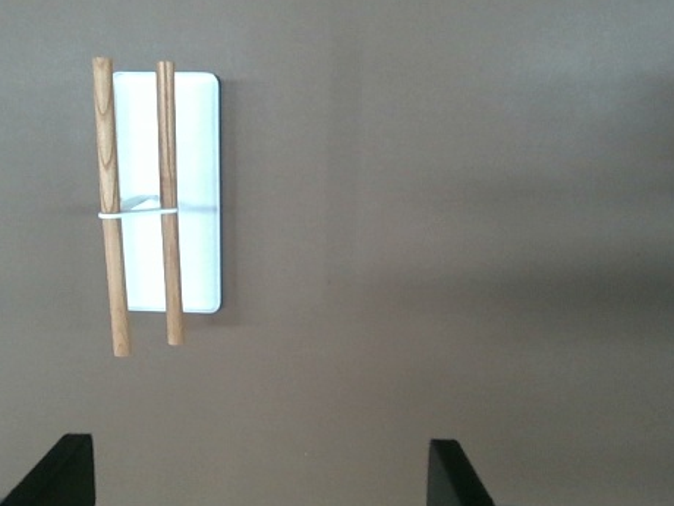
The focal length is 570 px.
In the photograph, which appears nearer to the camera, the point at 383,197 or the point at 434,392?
the point at 383,197

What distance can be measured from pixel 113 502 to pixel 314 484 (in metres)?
0.234

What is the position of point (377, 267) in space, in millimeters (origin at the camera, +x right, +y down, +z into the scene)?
(40, 15, 588)

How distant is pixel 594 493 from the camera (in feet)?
2.120

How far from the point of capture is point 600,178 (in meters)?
0.577

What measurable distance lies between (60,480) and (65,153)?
50.2cm

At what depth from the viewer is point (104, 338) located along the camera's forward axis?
23.42 inches

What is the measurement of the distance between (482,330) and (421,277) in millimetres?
87

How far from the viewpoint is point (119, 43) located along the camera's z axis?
0.535 metres

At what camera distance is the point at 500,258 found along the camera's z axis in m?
0.590

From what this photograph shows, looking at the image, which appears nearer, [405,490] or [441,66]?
[441,66]

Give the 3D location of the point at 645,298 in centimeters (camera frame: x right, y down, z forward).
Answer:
(31.6, 4.7, 60.3)

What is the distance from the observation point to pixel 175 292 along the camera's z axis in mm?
486

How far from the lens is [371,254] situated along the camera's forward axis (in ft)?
1.920

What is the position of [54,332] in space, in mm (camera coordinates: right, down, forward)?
(-305, 86, 592)

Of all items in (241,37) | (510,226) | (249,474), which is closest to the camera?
(241,37)

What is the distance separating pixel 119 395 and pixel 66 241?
7.00 inches

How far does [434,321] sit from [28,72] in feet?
1.574

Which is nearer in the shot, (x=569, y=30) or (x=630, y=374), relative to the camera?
(x=569, y=30)

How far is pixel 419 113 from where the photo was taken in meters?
0.558

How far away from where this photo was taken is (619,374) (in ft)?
2.031

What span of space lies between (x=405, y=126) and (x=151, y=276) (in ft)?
0.973

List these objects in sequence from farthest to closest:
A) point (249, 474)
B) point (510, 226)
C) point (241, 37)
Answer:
point (249, 474), point (510, 226), point (241, 37)
